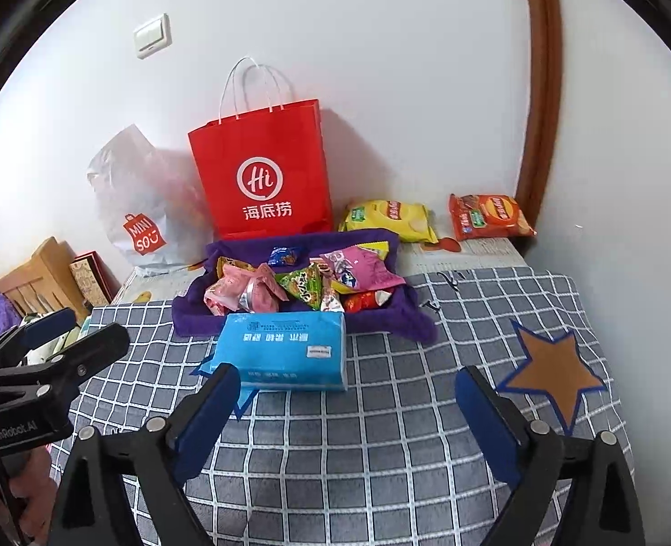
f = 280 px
Camera distance of the surface at (312, 331)?
31.0 cm
Need depth of the surface at (198, 313) from the camera.
39.5 cm
Is the surface at (508, 251) farther from the camera than the surface at (170, 387), or is it the other way around?
the surface at (508, 251)
Estimate depth: the surface at (526, 184).
51.8 cm
